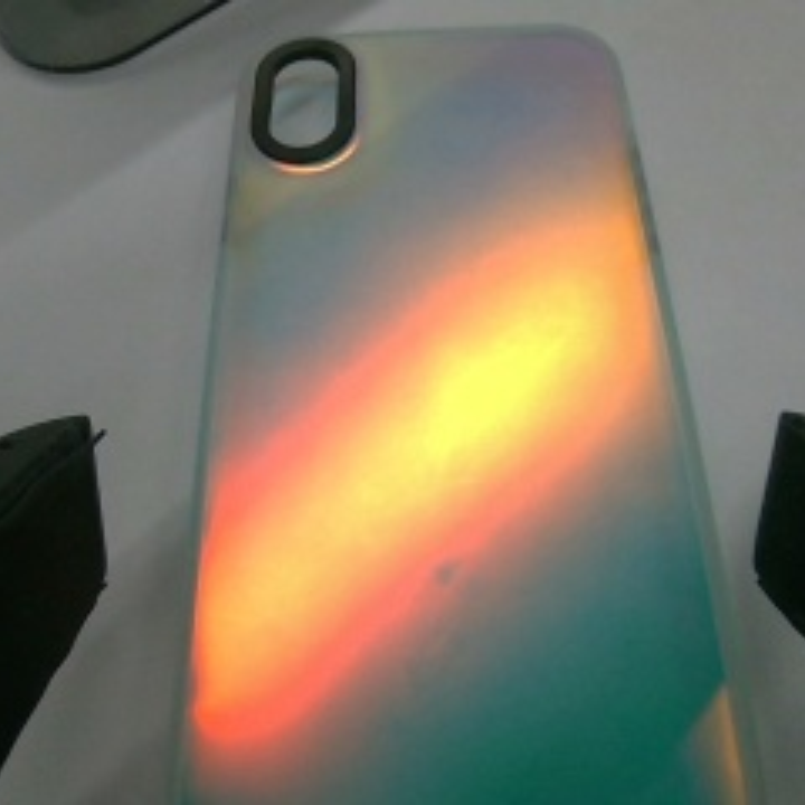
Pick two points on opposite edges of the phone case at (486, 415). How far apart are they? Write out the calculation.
Actual size ≈ 8.2 cm
Endpoints: (206, 415), (692, 415)
Size in pixels = 692 − 206 = 486 px
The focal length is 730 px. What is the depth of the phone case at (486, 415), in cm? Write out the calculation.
Distance = focal length × actual size ÷ size in pixels = 730 × 8.2 ÷ 486 = 12.3 cm
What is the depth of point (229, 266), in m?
0.14
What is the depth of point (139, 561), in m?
0.11
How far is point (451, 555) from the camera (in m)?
0.11
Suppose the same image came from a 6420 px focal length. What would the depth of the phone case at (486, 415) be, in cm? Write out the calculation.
Distance = focal length × actual size ÷ size in pixels = 6420 × 8.2 ÷ 486 = 108.3 cm
